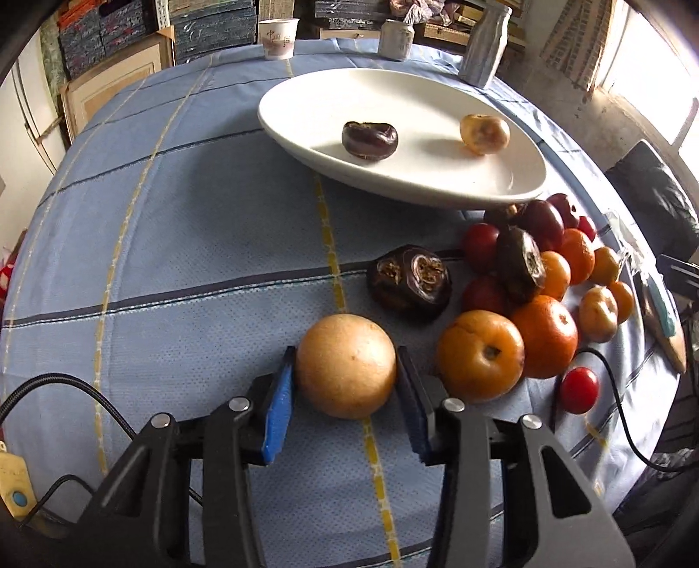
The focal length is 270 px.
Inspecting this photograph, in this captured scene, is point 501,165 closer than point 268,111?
No

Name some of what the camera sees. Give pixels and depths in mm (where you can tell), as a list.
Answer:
- slack cable (61,379)
- blue checked tablecloth (175,245): 150 mm
- dark purple fruit (369,139): 159 mm
- white plate (437,184)
- dark halved fruit (410,282): 128 mm
- orange-yellow fruit (481,361): 102 mm

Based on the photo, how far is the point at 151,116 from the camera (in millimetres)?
235

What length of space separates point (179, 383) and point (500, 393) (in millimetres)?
158

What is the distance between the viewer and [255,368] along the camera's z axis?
0.12 meters

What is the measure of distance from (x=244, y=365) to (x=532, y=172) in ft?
0.82

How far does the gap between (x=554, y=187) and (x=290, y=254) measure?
31.1cm

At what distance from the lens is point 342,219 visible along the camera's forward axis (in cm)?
17.0

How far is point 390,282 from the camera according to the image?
0.13 metres

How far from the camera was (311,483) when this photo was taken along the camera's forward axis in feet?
0.33

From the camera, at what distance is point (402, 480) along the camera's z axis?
10.3 cm

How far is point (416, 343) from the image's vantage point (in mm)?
137

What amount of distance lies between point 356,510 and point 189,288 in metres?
0.15

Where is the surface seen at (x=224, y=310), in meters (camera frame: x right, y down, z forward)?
(-0.065, 0.012, 0.134)

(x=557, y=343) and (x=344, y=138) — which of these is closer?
(x=557, y=343)

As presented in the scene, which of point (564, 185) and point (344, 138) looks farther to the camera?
point (564, 185)

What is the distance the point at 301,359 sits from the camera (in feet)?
0.34

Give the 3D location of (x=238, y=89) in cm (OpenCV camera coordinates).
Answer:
(-14.3, -26.6, 26.6)
